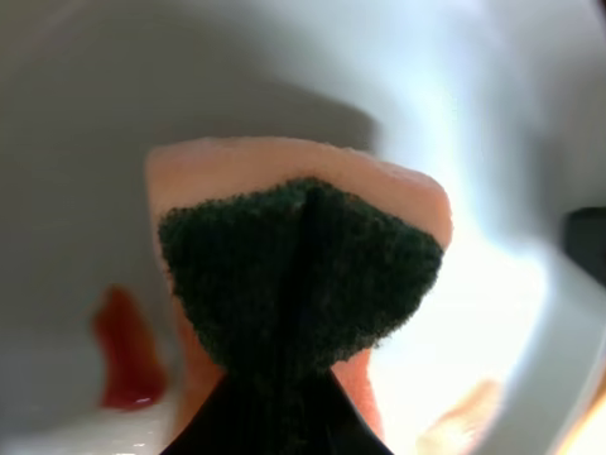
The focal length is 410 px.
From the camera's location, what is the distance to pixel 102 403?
0.106 m

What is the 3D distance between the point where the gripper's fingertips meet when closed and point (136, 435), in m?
0.045

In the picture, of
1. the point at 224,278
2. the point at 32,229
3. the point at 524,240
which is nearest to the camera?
the point at 224,278

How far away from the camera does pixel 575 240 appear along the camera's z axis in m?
0.120

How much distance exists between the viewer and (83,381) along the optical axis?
105 millimetres

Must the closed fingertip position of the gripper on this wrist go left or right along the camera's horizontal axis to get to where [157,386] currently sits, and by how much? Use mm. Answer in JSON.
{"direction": "left", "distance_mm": 32}

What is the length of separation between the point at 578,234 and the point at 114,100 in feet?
0.421

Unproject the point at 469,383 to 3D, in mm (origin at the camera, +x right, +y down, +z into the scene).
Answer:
(52, 49, 132)

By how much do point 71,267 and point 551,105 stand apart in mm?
132

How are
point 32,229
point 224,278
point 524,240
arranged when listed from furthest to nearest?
point 524,240 → point 32,229 → point 224,278

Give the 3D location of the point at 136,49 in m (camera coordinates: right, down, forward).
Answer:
(-0.040, -0.042, 0.095)

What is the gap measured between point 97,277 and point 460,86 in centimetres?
11.0

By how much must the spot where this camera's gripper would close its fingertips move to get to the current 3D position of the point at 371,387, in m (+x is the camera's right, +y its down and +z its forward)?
(0.028, 0.014, 0.030)

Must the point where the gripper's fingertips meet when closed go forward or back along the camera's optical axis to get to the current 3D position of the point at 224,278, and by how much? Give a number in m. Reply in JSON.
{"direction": "back", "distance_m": 0.020}

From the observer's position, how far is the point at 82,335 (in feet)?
0.338

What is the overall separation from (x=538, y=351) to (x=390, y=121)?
3.38 inches

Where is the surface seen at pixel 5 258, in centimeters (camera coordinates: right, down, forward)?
(-7.4, 0.8, 9.6)

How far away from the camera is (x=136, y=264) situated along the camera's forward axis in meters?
0.103

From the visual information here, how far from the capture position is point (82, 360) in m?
0.104

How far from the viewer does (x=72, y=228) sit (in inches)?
3.93

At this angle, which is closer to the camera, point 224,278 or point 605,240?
point 224,278

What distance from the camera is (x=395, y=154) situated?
12.0cm

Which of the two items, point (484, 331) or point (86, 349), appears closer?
point (86, 349)

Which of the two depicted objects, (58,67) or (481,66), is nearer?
(58,67)

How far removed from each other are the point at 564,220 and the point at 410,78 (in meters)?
0.060

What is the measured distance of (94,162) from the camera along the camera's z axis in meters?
0.099

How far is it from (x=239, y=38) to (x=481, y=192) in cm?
8.0
